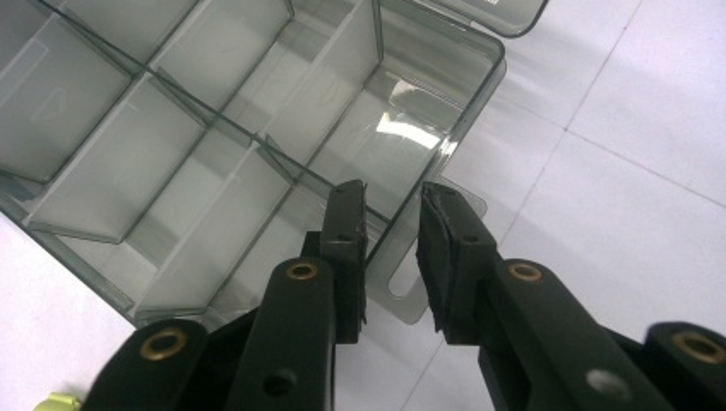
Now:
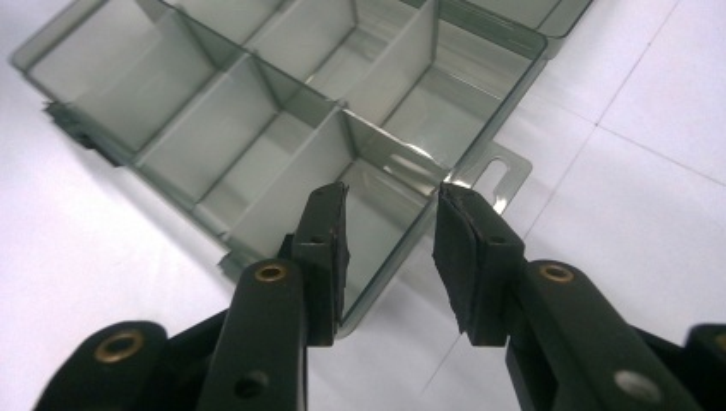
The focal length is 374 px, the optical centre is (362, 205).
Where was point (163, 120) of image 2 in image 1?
[74, 144]
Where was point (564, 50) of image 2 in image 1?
[529, 40]
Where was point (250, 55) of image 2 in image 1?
[154, 75]
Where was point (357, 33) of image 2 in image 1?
[293, 26]
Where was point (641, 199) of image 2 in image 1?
[614, 216]
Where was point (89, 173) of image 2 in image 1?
out of view
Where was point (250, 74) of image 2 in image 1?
[159, 95]
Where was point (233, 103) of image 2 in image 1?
[143, 131]
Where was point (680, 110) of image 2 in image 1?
[657, 109]
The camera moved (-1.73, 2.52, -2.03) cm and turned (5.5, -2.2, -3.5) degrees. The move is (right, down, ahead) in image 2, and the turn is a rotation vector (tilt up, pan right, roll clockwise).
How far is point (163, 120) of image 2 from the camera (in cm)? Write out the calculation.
In image 1: (74, 144)
Lens distortion: small
Corrected for the turn = (74, 144) rotated by (-5.5, 2.2, 3.5) degrees = (103, 165)
Disparity in x = 103 − 163 = -60 px
Pixels from centre = 103 − 362 = -259 px
Depth = (focal length × move right − pixels from centre × move ahead) ÷ disparity = (374 × (-1.73) − (-259) × (-2.03)) ÷ (-60) = (-647.02 − 525.77) ÷ (-60) = -1172.79 ÷ (-60) = 19.5 cm
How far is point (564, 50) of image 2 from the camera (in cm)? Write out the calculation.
In image 1: (529, 40)
Lens distortion: small
Corrected for the turn = (529, 40) rotated by (-5.5, 2.2, 3.5) degrees = (549, 89)
Disparity in y = 89 − 50 = 39 px
Pixels from centre = 89 − 205 = -116 px
Depth = (focal length × move down − pixels from centre × move ahead) ÷ disparity = (374 × 2.52 − (-116) × (-2.03)) ÷ 39 = (942.48 − 235.48) ÷ 39 = 707 ÷ 39 = 18.1 cm
